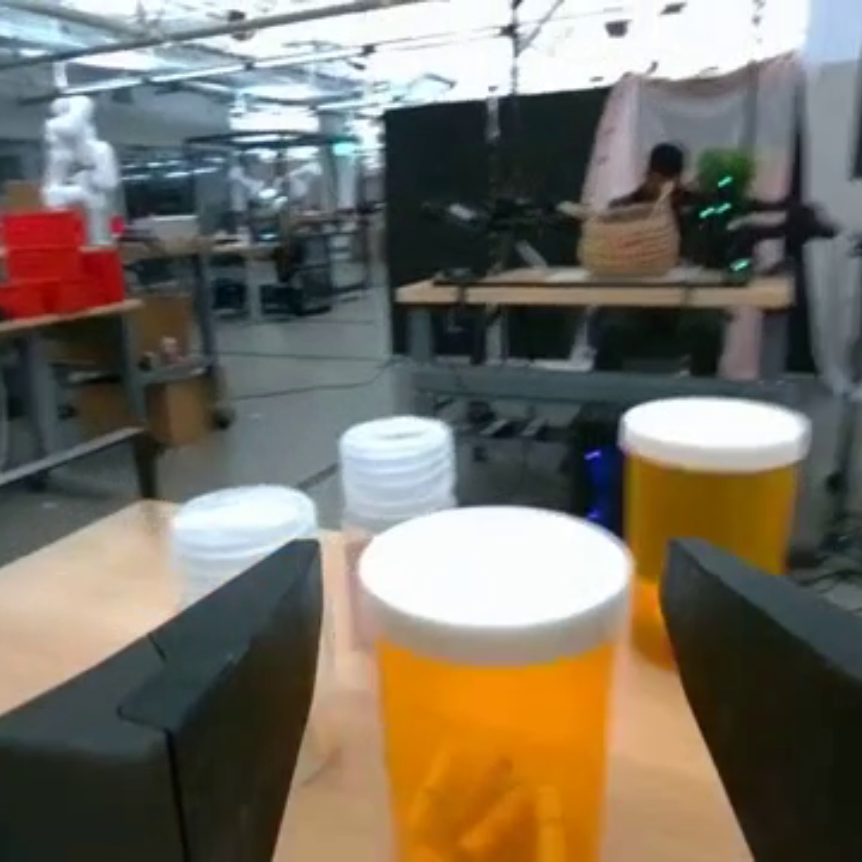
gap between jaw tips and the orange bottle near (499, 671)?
I estimate 17 mm.
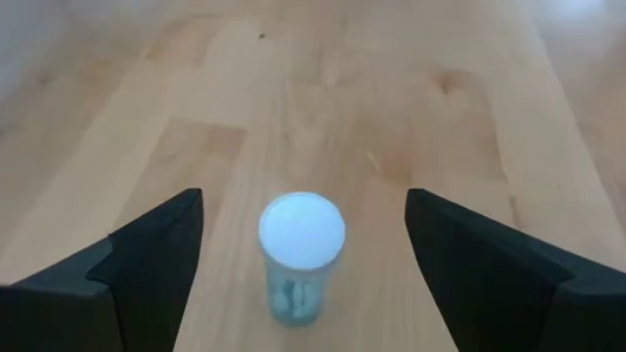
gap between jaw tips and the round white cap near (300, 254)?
I estimate 13 mm.
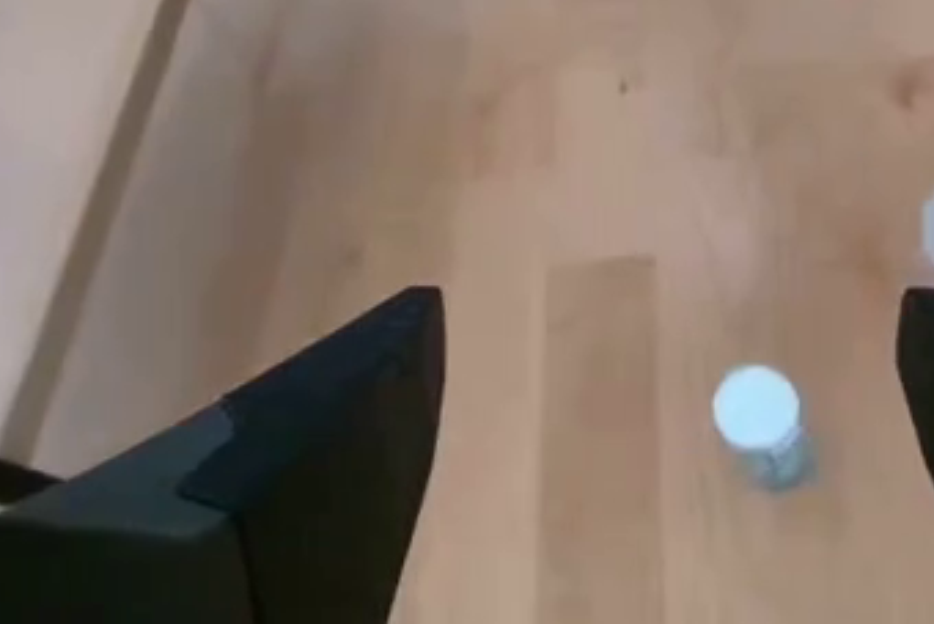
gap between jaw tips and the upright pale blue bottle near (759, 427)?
I estimate 172 mm.
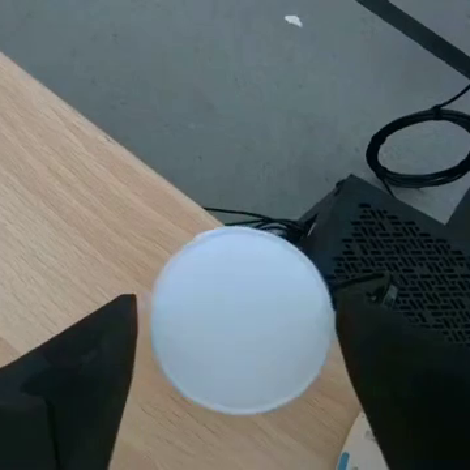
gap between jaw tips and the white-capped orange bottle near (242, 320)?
I estimate 9 mm.
